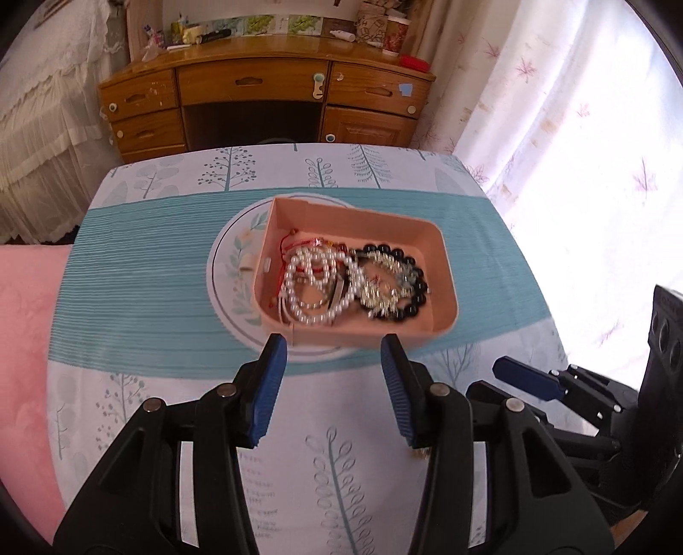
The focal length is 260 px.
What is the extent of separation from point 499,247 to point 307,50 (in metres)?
0.78

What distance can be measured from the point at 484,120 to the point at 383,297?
573 millimetres

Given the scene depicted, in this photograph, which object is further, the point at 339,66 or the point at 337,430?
the point at 339,66

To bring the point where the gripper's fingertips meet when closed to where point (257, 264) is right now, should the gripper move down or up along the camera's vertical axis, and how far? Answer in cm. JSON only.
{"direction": "up", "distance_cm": 3.8}

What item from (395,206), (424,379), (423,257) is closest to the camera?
(424,379)

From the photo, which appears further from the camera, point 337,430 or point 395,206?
point 395,206

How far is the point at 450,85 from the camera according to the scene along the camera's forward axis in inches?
23.72

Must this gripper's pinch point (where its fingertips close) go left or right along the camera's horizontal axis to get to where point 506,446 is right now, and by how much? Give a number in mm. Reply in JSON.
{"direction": "right", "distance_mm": 49}

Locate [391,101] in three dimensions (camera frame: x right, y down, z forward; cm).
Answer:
(19.2, -56.4, 74.5)

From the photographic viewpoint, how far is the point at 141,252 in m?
0.25

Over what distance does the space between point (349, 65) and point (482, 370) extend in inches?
32.90

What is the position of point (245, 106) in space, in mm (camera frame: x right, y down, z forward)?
(-299, -545, 724)

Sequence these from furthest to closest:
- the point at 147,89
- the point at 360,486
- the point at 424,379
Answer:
the point at 147,89
the point at 360,486
the point at 424,379

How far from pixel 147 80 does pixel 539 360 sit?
118.5 centimetres

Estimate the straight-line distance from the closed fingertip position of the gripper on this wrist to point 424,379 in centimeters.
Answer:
5.7

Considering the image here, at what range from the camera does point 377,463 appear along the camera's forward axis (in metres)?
0.18

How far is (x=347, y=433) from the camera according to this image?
0.19 m

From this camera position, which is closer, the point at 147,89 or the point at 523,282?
the point at 523,282

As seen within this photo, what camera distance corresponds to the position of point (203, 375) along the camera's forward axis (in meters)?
0.20

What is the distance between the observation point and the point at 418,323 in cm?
25.0

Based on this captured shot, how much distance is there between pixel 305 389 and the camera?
206 millimetres

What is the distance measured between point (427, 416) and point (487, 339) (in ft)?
0.78

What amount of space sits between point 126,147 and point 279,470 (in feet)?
3.80

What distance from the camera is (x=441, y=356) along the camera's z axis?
23.8 cm

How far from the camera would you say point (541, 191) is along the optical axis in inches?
15.01

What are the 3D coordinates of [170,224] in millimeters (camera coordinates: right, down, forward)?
(-201, -54, 274)

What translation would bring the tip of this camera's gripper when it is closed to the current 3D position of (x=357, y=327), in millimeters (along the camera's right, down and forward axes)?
(21, 19, 105)
